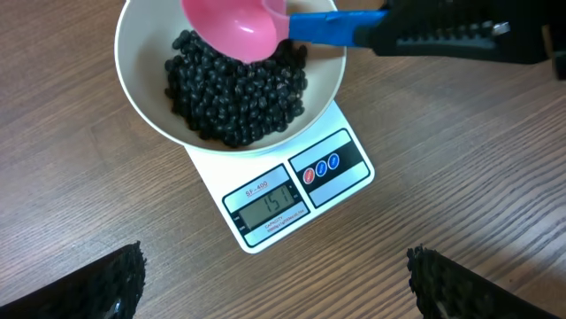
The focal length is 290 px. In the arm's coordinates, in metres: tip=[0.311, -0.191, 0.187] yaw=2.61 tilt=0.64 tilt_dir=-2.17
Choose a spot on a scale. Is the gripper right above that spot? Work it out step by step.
Scale: pixel (292, 190)
Where the gripper would land: (272, 230)
Offset right in the image ≈ 0.019 m
Offset up in the image ≈ 0.039 m
Image right, in the arm's axes = (cos(yaw), sin(yaw)) = (cos(2.61), sin(2.61)) = (-0.862, 0.507)
Image up, in the arm's axes = (-sin(yaw), cos(yaw)) = (-0.507, -0.862)
Move = offset right × image right + offset up × image up = 0.019 × (-0.862, 0.507) + 0.039 × (-0.507, -0.862) = (-0.036, -0.024) m
Goal = tip + move = (0.311, -0.191) + (-0.036, -0.024) = (0.275, -0.215) m
Length of the move = √((-0.036)² + (-0.024)²) = 0.043 m
Lined up (within 0.02 m)? 0.043 ≥ 0.02, so no
